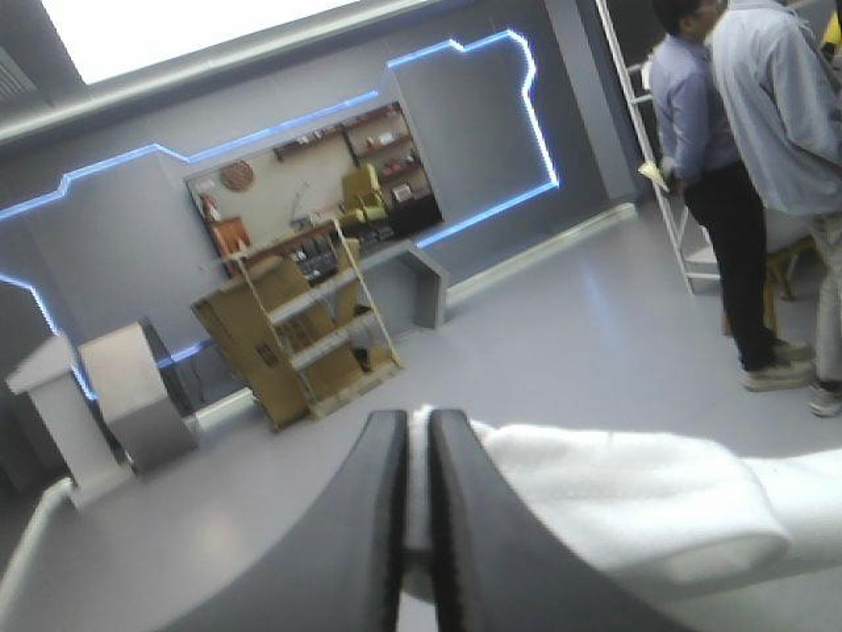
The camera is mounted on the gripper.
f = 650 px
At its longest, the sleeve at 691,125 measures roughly 0.37 m.
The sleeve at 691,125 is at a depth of 2.10 m.
